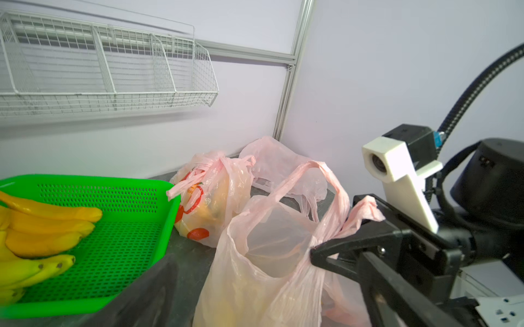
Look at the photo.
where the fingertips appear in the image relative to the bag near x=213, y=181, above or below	below
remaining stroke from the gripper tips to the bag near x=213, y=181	0.332 meters
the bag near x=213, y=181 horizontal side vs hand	left
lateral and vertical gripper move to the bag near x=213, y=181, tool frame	left: 0.127 meters and down: 0.164 meters
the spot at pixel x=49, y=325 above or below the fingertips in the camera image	below
